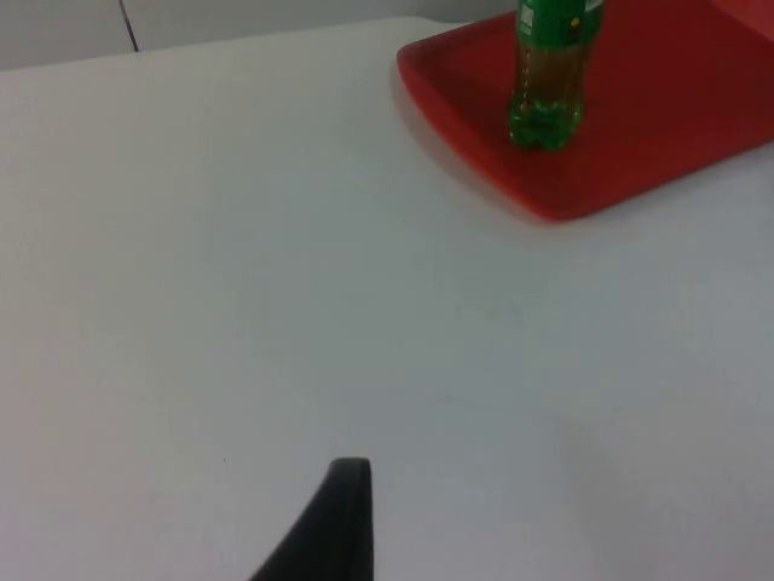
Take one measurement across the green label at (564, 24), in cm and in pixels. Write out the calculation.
Real size: about 5.8 cm
Edge pixels: (518, 24), (600, 24)
Size in the image = 600 - 518 = 82 px
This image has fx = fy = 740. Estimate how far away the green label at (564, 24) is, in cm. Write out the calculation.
Depth = focal length * real size / size in the image = 740 * 5.8 / 82 = 52.3 cm
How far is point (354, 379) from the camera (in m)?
0.477
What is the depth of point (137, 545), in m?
0.410
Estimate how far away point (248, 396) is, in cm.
47.1
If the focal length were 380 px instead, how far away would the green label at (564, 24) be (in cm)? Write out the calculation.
Depth = focal length * real size / size in the image = 380 * 5.8 / 82 = 26.9 cm
